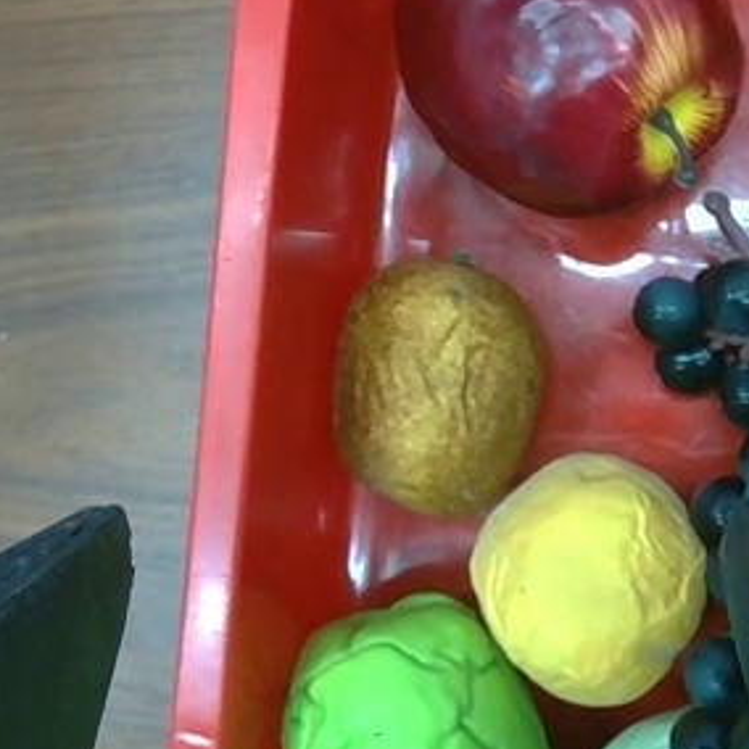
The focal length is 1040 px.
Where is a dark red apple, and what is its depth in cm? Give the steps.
Position in the image: (565, 38)
Endpoints: (399, 50), (739, 50)
Span in pixels = 739 - 399 = 340 px
Physical span ≈ 7.9 cm
Depth = focal length · physical span / span in pixels = 1040 · 7.9 / 340 = 24.2 cm
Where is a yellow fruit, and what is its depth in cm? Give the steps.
Position in the image: (589, 557)
Endpoints: (510, 493), (675, 657)
Span in pixels = √((675 - 510)² + (657 - 493)²) = 233 px
Physical span ≈ 5.5 cm
Depth = focal length · physical span / span in pixels = 1040 · 5.5 / 233 = 24.5 cm
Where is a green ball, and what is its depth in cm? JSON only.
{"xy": [415, 737], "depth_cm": 24.2}
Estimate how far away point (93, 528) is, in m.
0.135
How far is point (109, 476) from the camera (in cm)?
32.9
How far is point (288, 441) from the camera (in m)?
0.258
